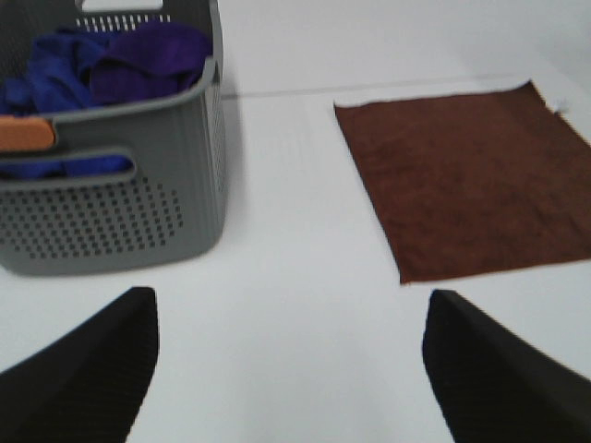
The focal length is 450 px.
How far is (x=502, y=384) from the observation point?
8.3 centimetres

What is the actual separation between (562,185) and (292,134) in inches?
14.27

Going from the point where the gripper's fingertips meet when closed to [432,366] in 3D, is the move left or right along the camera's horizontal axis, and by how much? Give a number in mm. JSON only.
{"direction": "right", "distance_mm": 35}

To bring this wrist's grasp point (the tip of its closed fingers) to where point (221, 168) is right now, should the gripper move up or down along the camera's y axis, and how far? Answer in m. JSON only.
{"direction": "up", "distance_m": 0.070}

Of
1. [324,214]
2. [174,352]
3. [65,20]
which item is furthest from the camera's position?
[65,20]

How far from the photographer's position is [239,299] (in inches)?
18.22

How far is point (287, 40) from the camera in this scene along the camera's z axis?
0.91 m

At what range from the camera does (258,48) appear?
0.88 meters

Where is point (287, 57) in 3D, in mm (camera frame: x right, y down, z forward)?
(-11, -267, 848)

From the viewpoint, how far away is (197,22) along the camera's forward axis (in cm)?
68.2

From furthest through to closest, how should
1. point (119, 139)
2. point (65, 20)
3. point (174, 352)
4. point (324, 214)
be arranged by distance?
point (65, 20) → point (324, 214) → point (174, 352) → point (119, 139)

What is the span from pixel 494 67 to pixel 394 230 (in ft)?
1.52

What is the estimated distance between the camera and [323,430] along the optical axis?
37.3 centimetres

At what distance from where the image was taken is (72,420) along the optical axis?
0.08 metres

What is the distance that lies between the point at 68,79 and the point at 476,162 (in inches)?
20.42

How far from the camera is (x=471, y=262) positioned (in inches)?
19.45

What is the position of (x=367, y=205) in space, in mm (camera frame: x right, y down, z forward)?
(92, 5, 562)

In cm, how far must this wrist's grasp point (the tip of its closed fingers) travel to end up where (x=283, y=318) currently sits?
33.6

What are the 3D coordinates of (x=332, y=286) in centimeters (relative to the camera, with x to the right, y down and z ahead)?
(4.1, 8.9, 47.4)

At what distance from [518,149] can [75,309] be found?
586 millimetres

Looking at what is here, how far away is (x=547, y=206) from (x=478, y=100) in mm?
244

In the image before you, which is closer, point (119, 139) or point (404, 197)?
point (119, 139)

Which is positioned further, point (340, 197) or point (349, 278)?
point (340, 197)

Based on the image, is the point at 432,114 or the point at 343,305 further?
the point at 432,114

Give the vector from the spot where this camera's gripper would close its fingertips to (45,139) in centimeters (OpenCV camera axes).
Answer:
(-18.5, -7.8, 22.3)

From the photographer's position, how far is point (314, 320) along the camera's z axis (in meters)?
0.45

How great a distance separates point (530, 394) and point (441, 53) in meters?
0.88
